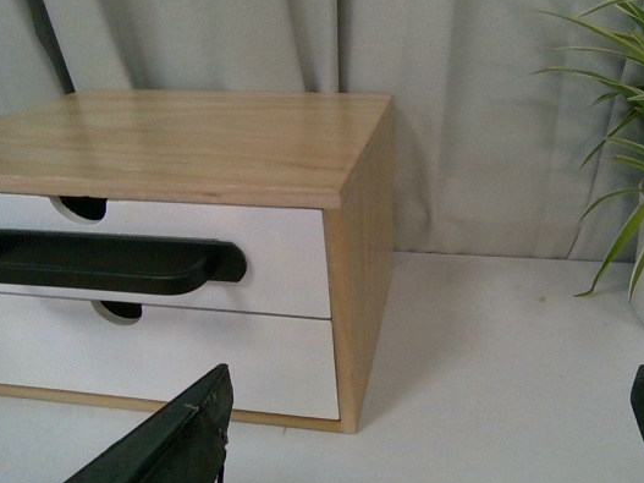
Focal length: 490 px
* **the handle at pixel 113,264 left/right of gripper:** Left
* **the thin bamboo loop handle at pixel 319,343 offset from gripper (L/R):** Not in the image
